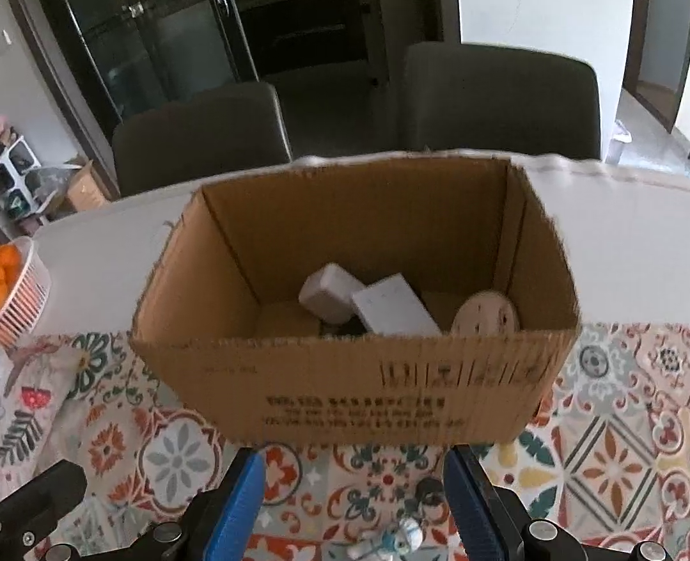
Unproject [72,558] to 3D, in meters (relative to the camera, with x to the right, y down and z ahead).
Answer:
(-0.059, 0.055, 0.053)

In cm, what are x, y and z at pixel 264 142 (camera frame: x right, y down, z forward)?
(-12.8, -22.6, 60.1)

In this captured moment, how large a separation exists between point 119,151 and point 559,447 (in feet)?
2.704

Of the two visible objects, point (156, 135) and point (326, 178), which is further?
point (156, 135)

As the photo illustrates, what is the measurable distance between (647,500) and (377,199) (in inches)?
12.43

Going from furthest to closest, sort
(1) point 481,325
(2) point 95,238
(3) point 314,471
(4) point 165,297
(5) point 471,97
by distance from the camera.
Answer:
(5) point 471,97 → (2) point 95,238 → (3) point 314,471 → (1) point 481,325 → (4) point 165,297

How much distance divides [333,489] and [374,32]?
154.2cm

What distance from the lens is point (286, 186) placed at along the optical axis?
27.8 centimetres

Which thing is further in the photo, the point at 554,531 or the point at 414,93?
the point at 414,93

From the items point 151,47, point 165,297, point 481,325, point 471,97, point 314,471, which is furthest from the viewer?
point 151,47

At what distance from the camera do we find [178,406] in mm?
332

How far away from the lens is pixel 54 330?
0.447 meters

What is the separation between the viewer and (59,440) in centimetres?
32.8

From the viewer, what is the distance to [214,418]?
25.4cm

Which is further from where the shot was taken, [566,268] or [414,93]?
[414,93]

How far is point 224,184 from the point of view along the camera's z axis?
0.280 metres

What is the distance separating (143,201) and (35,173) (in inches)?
55.62

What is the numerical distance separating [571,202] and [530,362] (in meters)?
0.366

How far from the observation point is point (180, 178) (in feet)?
2.146

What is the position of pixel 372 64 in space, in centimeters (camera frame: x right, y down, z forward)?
(10.3, -88.0, 141.8)

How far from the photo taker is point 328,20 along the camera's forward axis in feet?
8.618

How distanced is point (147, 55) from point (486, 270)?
5.238 ft

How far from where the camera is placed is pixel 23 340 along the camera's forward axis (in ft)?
1.323
